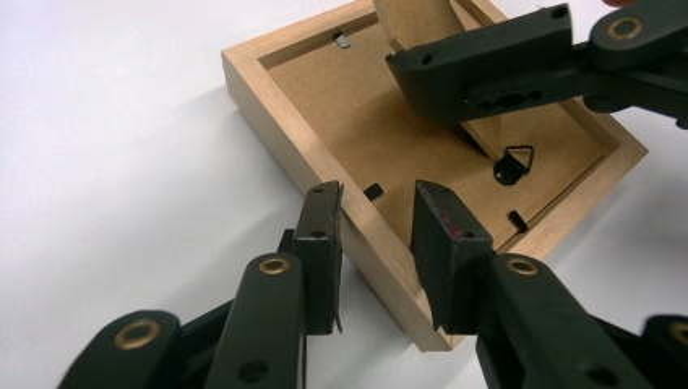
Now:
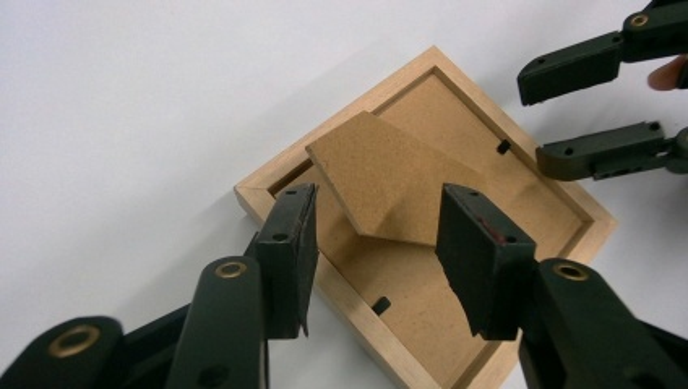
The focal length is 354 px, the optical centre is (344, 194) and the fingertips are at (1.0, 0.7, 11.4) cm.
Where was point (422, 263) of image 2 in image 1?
[422, 149]
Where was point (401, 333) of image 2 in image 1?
[392, 217]
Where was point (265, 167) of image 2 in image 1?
[257, 40]
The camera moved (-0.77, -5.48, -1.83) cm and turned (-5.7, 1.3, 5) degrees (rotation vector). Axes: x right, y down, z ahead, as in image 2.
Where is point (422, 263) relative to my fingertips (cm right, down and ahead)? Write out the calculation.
Same point in image 1: (422, 149)
Lens distortion: small
With the camera's turn undone = (422, 149) rotated by (5.7, -1.3, -5) degrees = (409, 107)
Disparity in y = 107 − 263 = -156 px
Pixels from centre = 107 − 194 = -87 px
Depth = (focal length × move down − pixels from centre × move ahead) ÷ disparity = (354 × (-5.48) − (-87) × (-1.83)) ÷ (-156) = (-1939.92 − 159.21) ÷ (-156) = -2099.13 ÷ (-156) = 13.5 cm
Right of the camera = (x − centre x) × depth ÷ focal length = (422 − 344) × 13.5 ÷ 354 = 3.0 cm
Down from the camera = (y − centre y) × depth ÷ focal length = (263 − 194) × 13.5 ÷ 354 = 2.6 cm
Offset = (right, down, depth) − fingertips = (3.0, 2.6, 13.5) − (1.0, 0.7, 11.4) = (2.0, 1.9, 2.1) cm
Between the fingers? no
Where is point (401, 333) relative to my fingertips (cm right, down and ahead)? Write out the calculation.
Same point in image 1: (392, 217)
Lens distortion: small
With the camera's turn undone = (392, 217) rotated by (5.7, -1.3, -5) degrees = (384, 178)
Disparity in y = 178 − 333 = -155 px
Pixels from centre = 178 − 194 = -16 px
Depth = (focal length × move down − pixels from centre × move ahead) ÷ disparity = (354 × (-5.48) − (-16) × (-1.83)) ÷ (-155) = (-1939.92 − 29.28) ÷ (-155) = -1969.2 ÷ (-155) = 12.7 cm
Right of the camera = (x − centre x) × depth ÷ focal length = (401 − 344) × 12.7 ÷ 354 = 2.0 cm
Down from the camera = (y − centre y) × depth ÷ focal length = (333 − 194) × 12.7 ÷ 354 = 5.0 cm
Offset = (right, down, depth) − fingertips = (2.0, 5.0, 12.7) − (1.0, 0.7, 11.4) = (1.0, 4.3, 1.3) cm
Between the fingers? no
